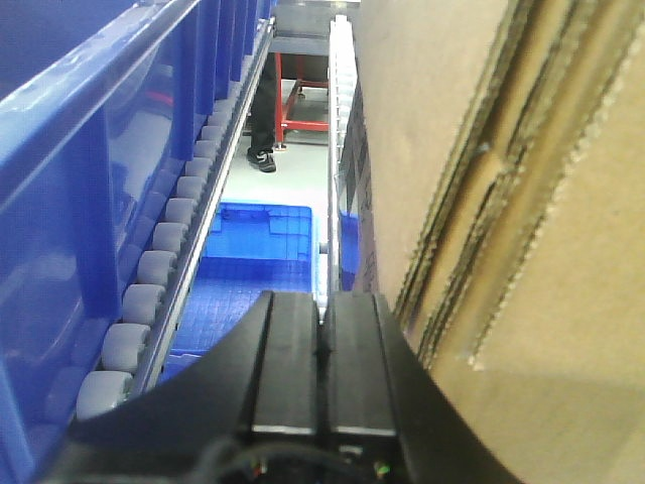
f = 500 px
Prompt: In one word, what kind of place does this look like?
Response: Warehouse

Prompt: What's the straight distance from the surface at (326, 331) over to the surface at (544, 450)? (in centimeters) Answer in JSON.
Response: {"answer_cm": 8.4}

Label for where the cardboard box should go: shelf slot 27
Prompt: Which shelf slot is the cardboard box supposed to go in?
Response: Shelf slot 27

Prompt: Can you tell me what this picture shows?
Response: A dark gripper points down a gap between roller rails, with blue plastic on the left, brown cardboard on the right and a blue bin below.

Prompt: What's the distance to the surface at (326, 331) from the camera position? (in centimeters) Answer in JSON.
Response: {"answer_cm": 9.4}

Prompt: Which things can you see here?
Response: I can see blue plastic containers, brown cardboard, grey rollers on metal rails, a red frame, a person's leg and shoe, and a dark gripper.

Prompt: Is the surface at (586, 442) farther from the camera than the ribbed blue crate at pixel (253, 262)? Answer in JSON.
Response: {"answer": false}

